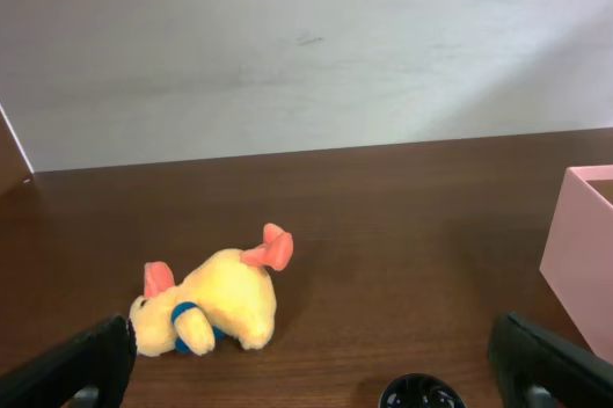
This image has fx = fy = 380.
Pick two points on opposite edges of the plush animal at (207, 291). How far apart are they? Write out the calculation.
True span ~ 11.6 cm
Edge pixels: (136, 299), (271, 285)
Span in the image = sqrt((271 - 136)**2 + (299 - 285)**2) = 136 px
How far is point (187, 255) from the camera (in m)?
0.41
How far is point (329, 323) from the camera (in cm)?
30.9
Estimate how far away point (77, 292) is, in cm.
37.5
